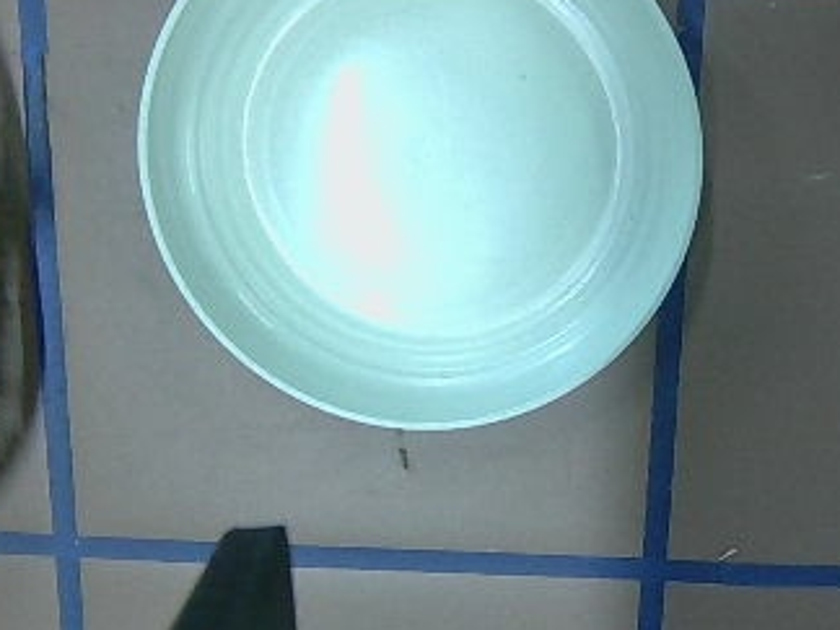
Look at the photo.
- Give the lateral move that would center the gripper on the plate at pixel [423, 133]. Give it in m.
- 0.071 meters left
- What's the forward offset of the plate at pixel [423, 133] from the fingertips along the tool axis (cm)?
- 29.5 centimeters
